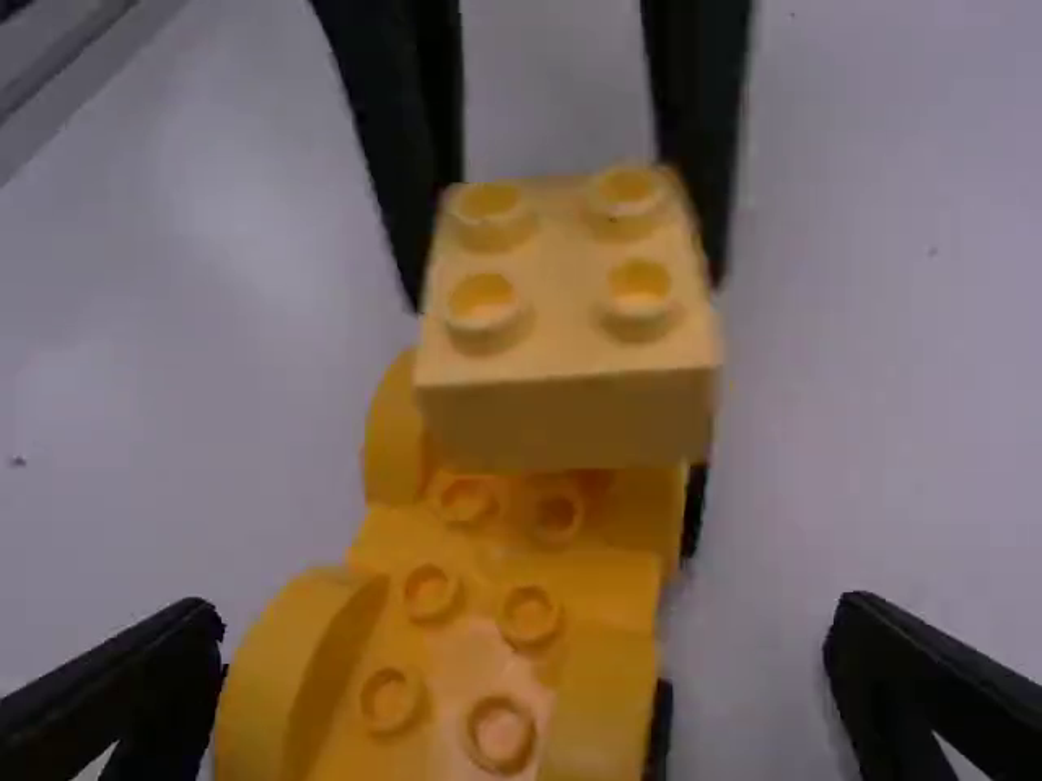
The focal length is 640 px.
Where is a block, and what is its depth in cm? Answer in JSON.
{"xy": [570, 350], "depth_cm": 6.6}
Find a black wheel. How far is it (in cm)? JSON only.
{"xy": [696, 513], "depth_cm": 10.7}
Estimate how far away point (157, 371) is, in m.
0.17
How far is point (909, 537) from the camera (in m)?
0.11
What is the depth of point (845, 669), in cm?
9.0
